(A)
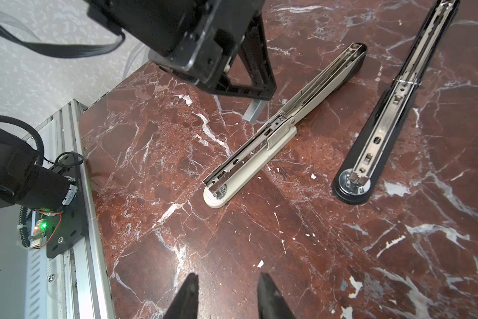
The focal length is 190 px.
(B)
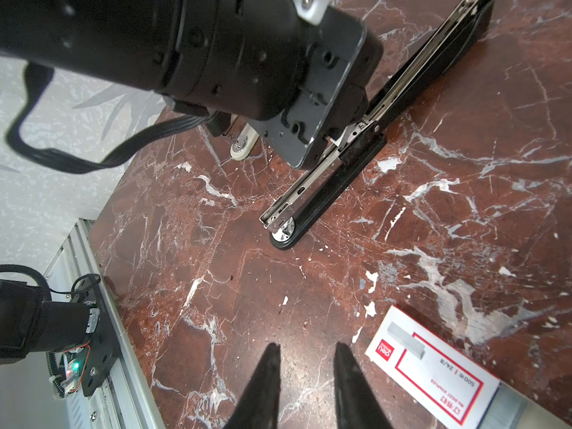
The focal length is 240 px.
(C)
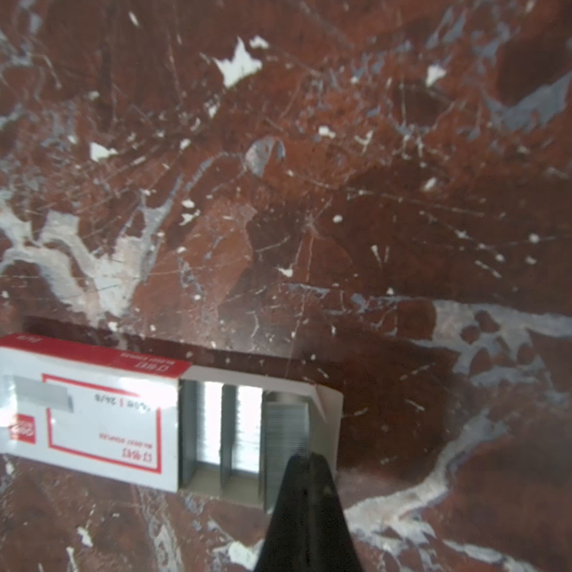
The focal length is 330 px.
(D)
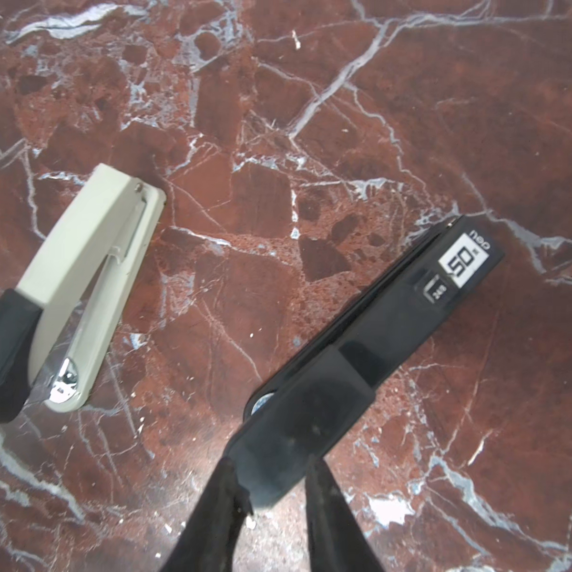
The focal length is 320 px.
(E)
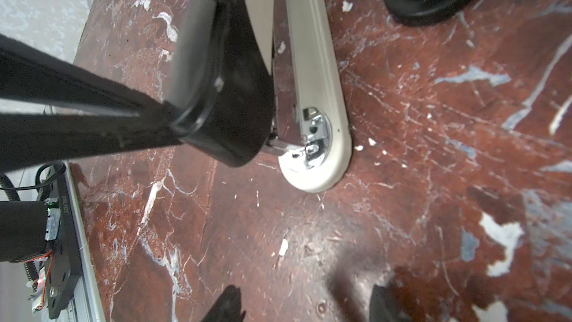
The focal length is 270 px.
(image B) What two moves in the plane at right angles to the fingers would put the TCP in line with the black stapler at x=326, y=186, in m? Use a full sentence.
To line the gripper up with the black stapler at x=326, y=186, it should move 0.026 metres right and 0.001 metres up.
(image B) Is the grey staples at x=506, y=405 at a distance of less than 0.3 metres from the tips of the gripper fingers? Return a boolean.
true
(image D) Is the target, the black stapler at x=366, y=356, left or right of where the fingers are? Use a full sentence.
For alignment with the black stapler at x=366, y=356, the direction of travel is right.
